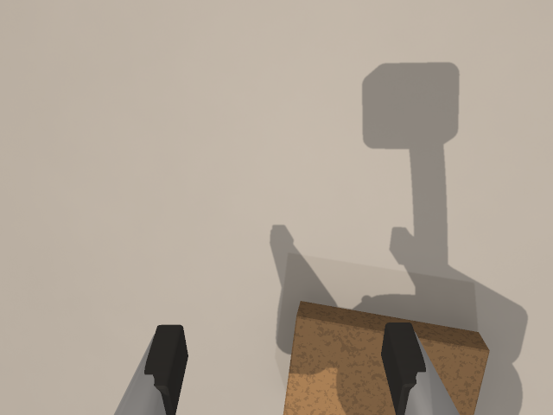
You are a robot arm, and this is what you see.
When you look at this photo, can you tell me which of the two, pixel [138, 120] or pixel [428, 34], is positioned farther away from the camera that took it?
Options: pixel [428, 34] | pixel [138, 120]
pixel [138, 120]
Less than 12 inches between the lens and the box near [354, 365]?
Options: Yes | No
Yes
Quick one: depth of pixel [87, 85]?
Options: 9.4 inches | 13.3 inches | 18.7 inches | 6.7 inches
9.4 inches
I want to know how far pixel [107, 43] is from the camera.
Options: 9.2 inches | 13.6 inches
9.2 inches
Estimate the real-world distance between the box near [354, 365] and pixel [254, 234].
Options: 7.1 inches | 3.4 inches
3.4 inches
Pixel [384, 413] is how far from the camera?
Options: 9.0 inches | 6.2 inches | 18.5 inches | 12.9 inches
9.0 inches
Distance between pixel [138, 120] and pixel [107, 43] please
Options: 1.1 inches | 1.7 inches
1.7 inches
